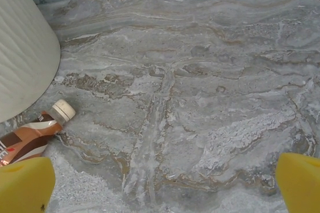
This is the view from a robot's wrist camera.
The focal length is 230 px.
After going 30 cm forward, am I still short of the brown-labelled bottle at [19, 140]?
nope
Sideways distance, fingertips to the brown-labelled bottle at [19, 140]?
7.2 in to the left
